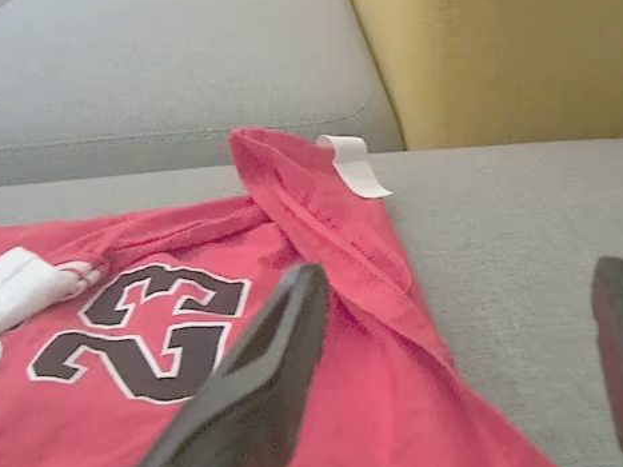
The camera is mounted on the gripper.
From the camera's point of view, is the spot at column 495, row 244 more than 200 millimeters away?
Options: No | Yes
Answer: Yes
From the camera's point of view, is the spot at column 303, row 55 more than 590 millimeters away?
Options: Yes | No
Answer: Yes
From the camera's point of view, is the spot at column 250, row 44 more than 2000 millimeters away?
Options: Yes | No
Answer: No
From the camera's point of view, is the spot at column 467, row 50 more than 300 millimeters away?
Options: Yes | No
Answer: Yes
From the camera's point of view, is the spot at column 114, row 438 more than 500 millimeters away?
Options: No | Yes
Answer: No
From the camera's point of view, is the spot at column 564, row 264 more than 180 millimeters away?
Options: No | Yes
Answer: Yes
